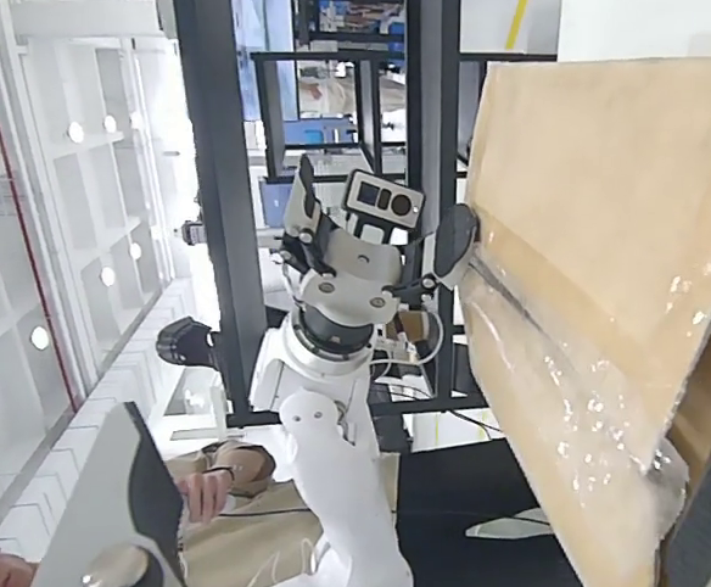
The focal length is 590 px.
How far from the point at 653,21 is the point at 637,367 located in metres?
0.423

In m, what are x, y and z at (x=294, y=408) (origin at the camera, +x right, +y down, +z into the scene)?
(-0.058, 0.108, 0.530)

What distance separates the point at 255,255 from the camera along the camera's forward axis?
1.090m

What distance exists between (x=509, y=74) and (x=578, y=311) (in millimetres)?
190

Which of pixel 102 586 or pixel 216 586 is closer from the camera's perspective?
pixel 102 586

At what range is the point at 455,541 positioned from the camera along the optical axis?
0.930 meters

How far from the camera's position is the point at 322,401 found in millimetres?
529

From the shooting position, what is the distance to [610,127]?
23.3 cm

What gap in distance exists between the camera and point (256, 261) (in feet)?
3.557

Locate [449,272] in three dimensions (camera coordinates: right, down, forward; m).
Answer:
(0.061, -0.010, 0.408)

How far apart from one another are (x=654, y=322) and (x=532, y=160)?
15.2cm

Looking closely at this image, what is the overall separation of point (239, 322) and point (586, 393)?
2.328ft

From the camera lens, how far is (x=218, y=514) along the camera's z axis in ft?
3.397

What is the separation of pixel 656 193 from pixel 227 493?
97.2 centimetres

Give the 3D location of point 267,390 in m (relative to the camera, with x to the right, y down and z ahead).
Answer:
(-0.083, 0.094, 0.546)

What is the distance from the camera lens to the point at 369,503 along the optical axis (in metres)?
0.571

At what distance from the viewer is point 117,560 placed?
80 mm

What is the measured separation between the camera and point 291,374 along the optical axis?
0.518m

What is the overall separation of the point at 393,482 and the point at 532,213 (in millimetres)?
786
